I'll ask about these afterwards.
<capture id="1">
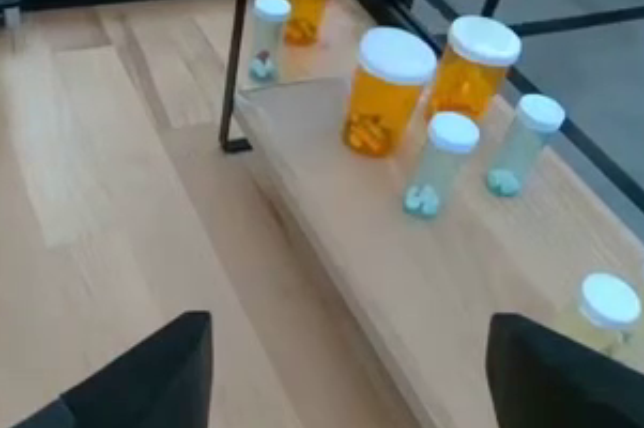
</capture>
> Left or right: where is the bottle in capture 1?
Right
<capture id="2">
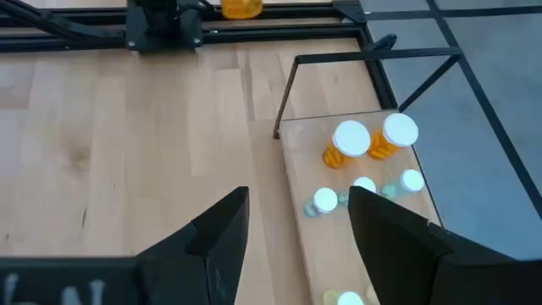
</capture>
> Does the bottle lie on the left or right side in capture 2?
Right
